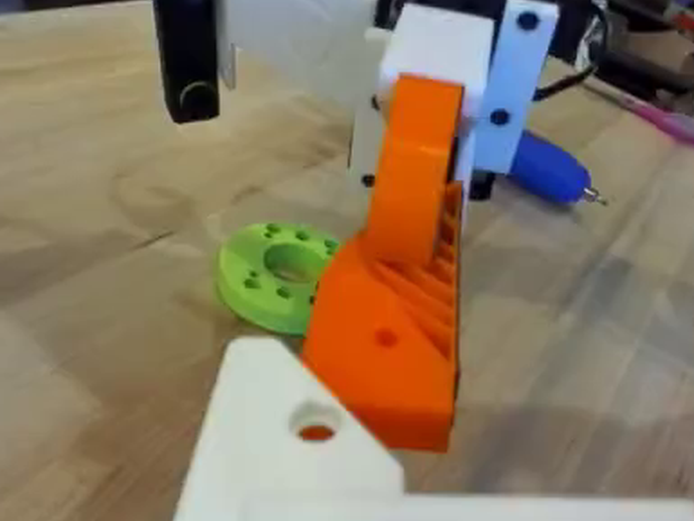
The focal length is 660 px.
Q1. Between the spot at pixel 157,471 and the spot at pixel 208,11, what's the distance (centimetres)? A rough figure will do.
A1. ~21 cm.

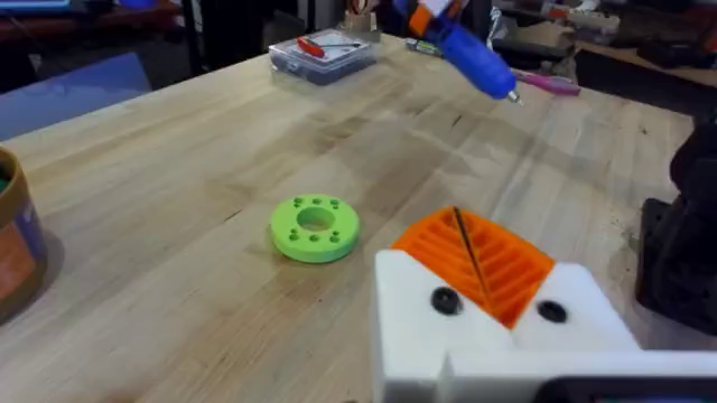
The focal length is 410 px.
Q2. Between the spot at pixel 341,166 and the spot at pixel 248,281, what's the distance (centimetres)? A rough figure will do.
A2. ~22 cm.

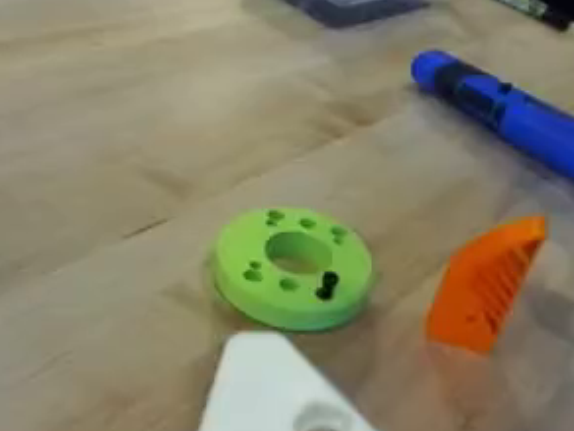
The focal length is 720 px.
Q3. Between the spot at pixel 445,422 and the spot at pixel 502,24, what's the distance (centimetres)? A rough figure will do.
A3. ~63 cm.

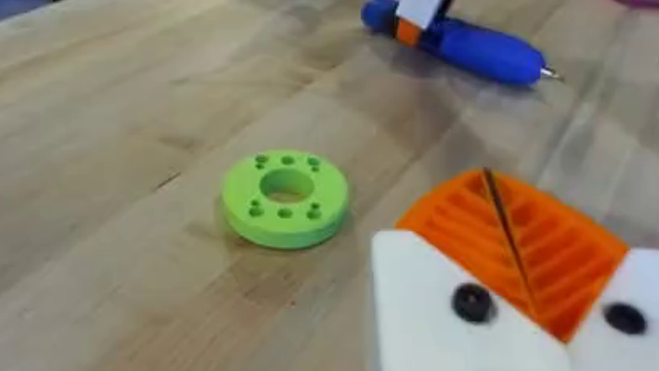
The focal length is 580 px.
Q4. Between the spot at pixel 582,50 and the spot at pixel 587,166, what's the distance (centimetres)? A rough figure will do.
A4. ~23 cm.

